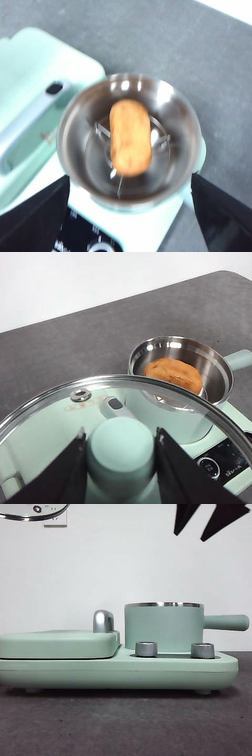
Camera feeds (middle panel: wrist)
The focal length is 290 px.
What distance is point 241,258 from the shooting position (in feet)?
3.493

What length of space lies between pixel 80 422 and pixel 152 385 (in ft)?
0.536

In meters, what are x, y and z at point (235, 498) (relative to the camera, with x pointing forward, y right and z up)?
(0.074, 0.028, -0.031)

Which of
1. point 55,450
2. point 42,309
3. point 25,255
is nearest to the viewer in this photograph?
point 55,450

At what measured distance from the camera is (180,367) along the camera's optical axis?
0.445 meters

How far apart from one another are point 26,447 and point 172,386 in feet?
0.781

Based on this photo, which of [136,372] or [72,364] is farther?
[72,364]

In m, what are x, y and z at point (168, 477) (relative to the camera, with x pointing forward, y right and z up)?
(0.096, 0.014, -0.033)

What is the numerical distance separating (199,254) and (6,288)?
60.9cm

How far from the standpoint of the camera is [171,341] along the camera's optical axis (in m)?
0.495

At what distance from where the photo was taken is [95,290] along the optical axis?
76.9cm

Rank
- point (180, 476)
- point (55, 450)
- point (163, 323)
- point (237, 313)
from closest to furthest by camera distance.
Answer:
1. point (180, 476)
2. point (55, 450)
3. point (163, 323)
4. point (237, 313)

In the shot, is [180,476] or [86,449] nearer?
[180,476]

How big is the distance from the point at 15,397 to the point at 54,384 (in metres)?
0.076

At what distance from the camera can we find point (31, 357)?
628 millimetres

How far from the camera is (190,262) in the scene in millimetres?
919

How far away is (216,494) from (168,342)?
432 millimetres

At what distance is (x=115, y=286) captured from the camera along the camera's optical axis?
31.53 inches

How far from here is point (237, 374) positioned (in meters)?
0.651

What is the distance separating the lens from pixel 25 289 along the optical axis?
25.70 inches

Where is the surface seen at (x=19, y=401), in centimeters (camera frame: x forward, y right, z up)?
(54.0, -20.1, -4.5)

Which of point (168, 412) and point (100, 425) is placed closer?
point (100, 425)

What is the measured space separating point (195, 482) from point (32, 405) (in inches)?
5.03
